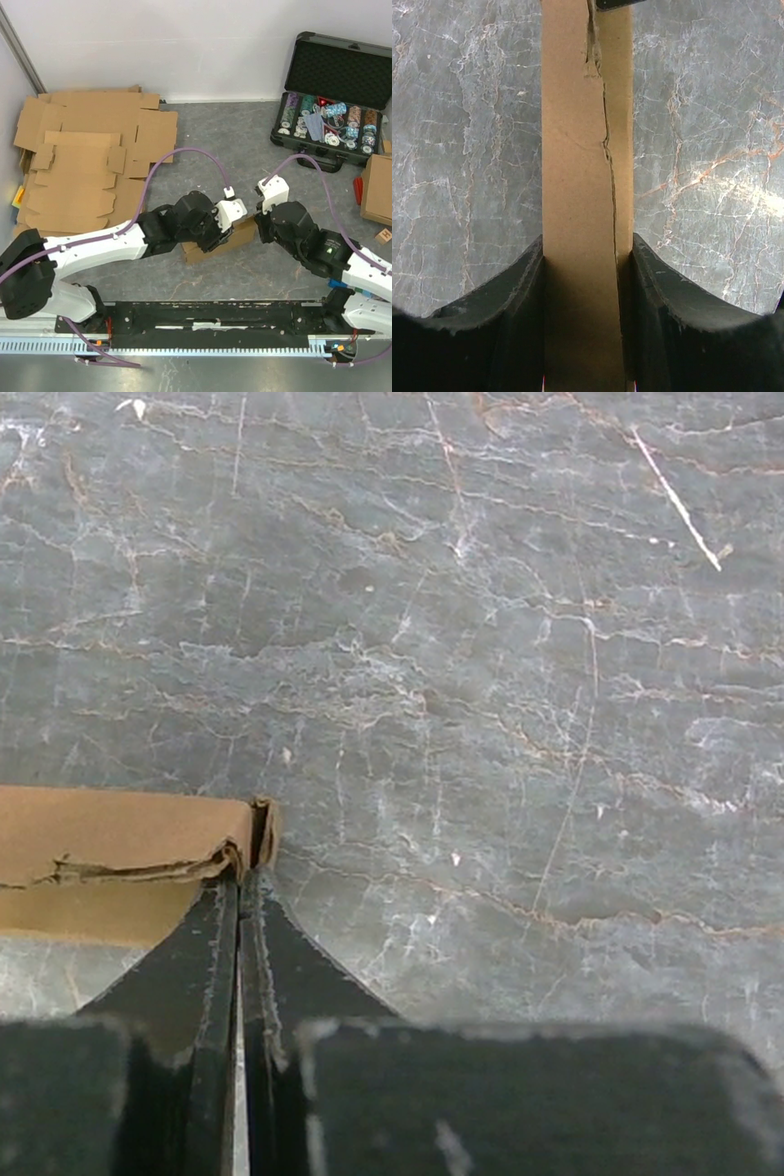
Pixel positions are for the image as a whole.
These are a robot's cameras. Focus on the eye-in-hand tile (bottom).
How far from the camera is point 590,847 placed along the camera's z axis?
0.31 meters

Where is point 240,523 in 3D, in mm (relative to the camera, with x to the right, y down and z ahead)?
(-61, -104, 307)

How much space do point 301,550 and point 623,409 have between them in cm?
14.6

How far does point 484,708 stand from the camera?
1.016ft

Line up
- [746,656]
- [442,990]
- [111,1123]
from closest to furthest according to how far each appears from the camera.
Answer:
[111,1123]
[442,990]
[746,656]

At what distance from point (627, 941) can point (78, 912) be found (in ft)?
0.71

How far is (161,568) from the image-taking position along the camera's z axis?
0.978 feet

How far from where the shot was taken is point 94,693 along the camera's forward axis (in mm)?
285

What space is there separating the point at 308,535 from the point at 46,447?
0.11m

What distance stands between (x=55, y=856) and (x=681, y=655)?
0.867 feet

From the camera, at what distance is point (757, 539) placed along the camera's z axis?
0.34 metres

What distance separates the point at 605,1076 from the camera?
0.03 m

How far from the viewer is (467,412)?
0.33 m

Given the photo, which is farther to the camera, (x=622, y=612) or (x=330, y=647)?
(x=622, y=612)

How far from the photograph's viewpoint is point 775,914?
0.31 m

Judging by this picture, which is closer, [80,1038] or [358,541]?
[80,1038]

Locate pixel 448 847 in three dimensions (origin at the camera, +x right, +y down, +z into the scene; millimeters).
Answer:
(19, 23, 298)

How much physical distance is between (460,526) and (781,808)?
161mm

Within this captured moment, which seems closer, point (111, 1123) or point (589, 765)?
point (111, 1123)

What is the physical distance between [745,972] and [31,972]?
258mm

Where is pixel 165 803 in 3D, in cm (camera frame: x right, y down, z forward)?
(-4.3, 0.4, 14.3)

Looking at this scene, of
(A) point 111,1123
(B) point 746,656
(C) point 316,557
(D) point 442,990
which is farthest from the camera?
(B) point 746,656

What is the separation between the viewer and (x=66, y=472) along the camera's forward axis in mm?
298
